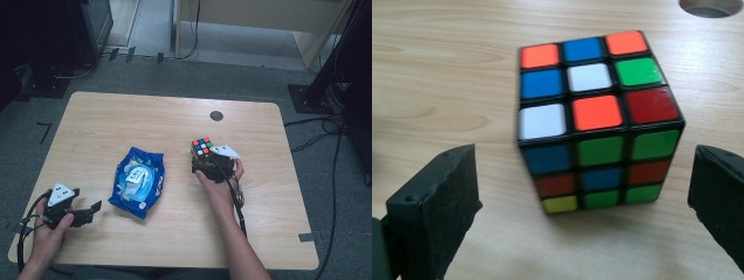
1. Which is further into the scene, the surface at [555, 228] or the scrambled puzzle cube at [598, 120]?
The surface at [555, 228].
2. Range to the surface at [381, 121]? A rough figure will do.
19 centimetres.
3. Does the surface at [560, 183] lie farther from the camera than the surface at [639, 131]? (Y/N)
Y.
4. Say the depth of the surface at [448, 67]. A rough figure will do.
22 centimetres.
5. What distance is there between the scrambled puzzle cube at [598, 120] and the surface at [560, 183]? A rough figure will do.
3 centimetres.
